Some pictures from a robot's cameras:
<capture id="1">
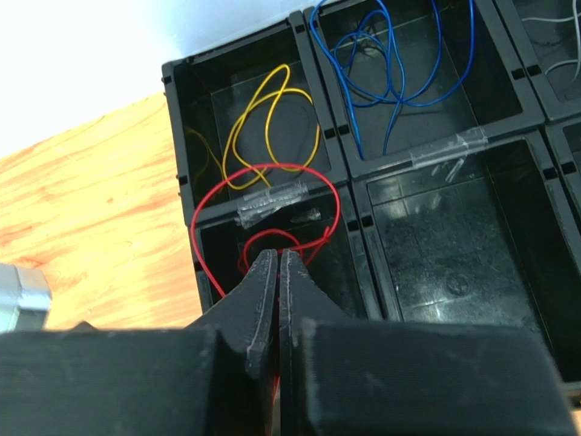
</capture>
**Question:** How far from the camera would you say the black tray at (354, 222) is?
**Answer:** 25.8 cm.

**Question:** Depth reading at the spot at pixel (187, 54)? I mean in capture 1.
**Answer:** 36.6 cm.

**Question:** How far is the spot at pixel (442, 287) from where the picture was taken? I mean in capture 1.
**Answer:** 31.1 cm.

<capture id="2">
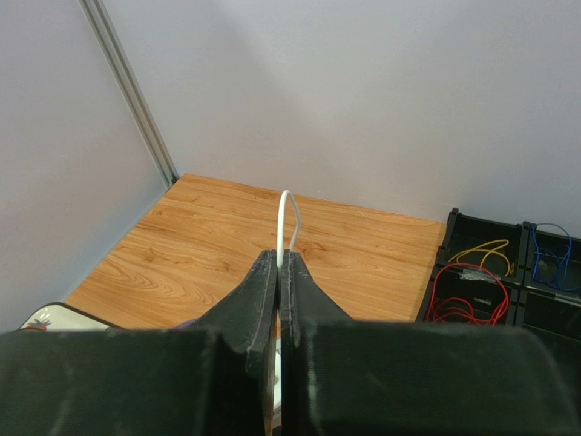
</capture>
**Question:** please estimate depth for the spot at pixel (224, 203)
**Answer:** 93.4 cm.

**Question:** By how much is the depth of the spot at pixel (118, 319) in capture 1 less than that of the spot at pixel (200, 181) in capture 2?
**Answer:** 64.0 cm.

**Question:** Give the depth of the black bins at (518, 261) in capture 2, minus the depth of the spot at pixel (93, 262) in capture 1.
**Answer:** 21.1 cm.

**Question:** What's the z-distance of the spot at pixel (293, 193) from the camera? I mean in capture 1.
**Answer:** 26.1 cm.

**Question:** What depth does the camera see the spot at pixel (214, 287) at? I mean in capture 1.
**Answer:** 27.8 cm.

